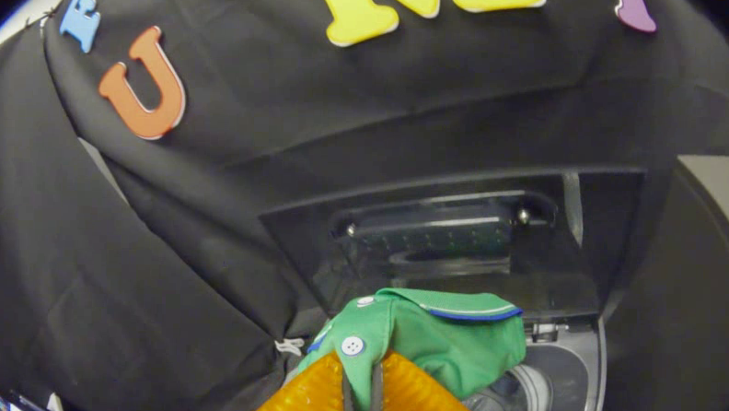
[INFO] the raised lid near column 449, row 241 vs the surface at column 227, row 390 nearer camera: raised lid near column 449, row 241
